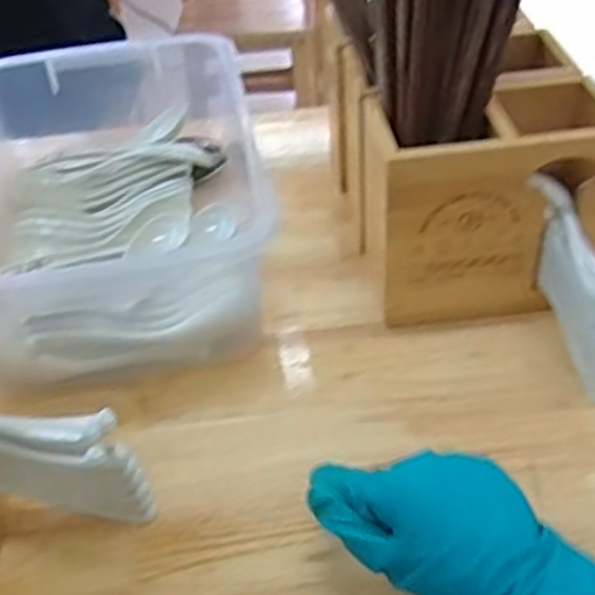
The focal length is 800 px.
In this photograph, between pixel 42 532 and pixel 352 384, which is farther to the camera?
pixel 352 384

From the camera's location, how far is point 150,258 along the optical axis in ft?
1.713

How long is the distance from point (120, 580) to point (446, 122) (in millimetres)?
357

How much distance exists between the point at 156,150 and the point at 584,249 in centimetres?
41.1

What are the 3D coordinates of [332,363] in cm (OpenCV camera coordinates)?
(2.5, 4.8, 58.0)

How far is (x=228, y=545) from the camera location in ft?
1.566

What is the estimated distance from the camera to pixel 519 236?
1.847 ft

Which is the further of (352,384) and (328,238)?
(328,238)

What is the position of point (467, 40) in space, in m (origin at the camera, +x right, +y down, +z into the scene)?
(0.109, -0.165, 0.520)

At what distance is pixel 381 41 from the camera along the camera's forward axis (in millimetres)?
551

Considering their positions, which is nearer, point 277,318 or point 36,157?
point 277,318

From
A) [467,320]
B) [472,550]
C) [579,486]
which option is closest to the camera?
[472,550]

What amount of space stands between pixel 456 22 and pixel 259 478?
0.316m

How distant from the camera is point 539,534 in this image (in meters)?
0.397

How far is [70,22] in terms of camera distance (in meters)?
1.450

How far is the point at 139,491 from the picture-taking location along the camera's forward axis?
1.554ft

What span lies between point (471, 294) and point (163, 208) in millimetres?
260

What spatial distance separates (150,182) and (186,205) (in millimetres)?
97

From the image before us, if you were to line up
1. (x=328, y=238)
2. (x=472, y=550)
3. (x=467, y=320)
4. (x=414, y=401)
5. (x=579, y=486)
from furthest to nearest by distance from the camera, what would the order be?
(x=328, y=238) > (x=467, y=320) > (x=414, y=401) > (x=579, y=486) > (x=472, y=550)

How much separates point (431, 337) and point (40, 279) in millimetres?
280

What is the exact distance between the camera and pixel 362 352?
58.7cm

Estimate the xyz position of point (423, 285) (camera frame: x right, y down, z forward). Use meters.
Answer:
(0.092, -0.008, 0.587)

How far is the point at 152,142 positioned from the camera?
30.18 inches
